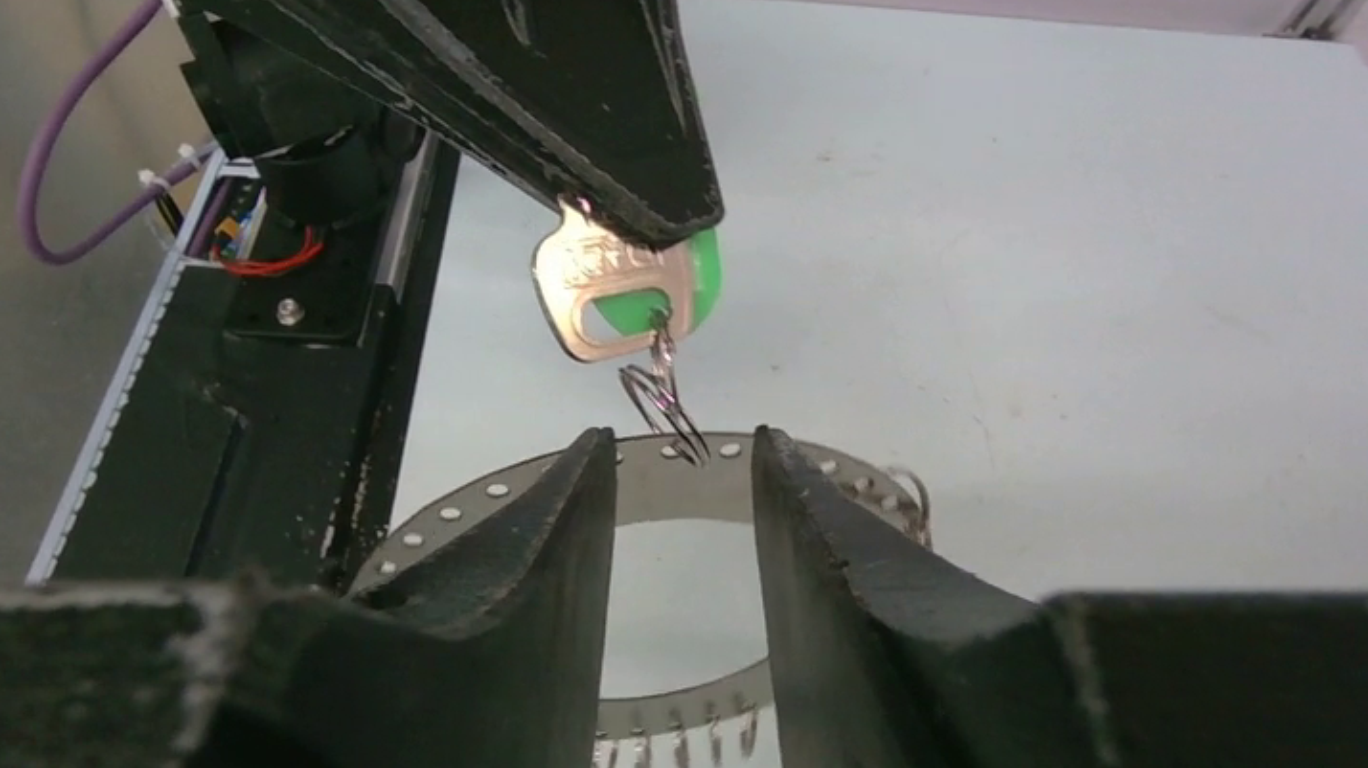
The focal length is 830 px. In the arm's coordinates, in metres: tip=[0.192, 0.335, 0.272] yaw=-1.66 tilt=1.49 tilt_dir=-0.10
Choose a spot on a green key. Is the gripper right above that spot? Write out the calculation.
Green key: pixel (619, 307)
Spot straight below the gripper: (684, 444)
Gap right in the picture ≈ -0.012 m
Gap up in the picture ≈ 0.003 m
Picture right, in the arm's axes = (cos(yaw), sin(yaw)) = (cos(-1.66), sin(-1.66)) = (-0.089, -0.996)
Picture up, in the arm's axes = (-sin(yaw), cos(yaw)) = (0.996, -0.089)
Move = gap right × picture right + gap up × picture up = -0.012 × (-0.089, -0.996) + 0.003 × (0.996, -0.089) = (0.004, 0.012) m
Target = tip + move = (0.192, 0.335) + (0.004, 0.012) = (0.196, 0.347) m
Distance to move = √(0.004² + 0.012²) = 0.013 m
Lined up (within 0.02 m)? 0.013 < 0.02, so yes
